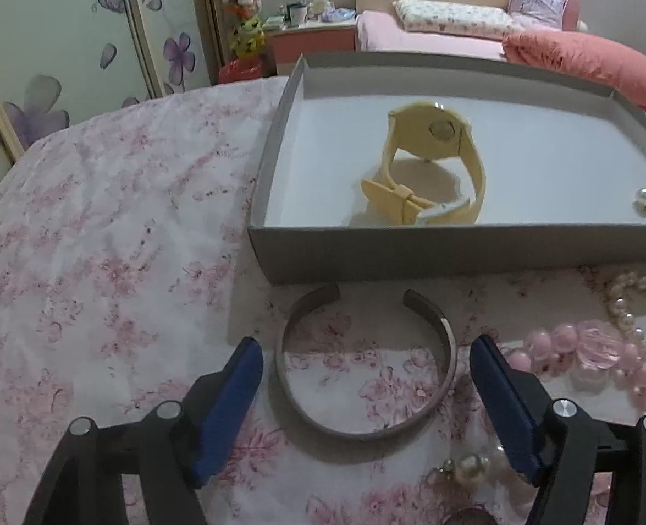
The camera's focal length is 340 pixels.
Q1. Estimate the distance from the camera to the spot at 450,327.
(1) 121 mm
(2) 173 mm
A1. 1

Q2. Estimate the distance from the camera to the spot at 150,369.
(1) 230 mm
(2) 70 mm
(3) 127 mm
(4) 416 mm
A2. 3

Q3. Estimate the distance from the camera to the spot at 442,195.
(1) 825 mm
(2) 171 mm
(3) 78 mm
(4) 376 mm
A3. 2

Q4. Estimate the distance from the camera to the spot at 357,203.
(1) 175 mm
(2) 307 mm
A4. 1

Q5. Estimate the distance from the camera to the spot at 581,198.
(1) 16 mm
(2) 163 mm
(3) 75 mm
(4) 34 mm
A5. 2

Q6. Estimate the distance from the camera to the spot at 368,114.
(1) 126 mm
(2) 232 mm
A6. 2

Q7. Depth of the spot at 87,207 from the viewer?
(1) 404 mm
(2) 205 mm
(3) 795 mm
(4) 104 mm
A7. 2

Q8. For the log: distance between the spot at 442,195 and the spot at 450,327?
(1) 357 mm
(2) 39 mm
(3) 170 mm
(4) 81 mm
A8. 4

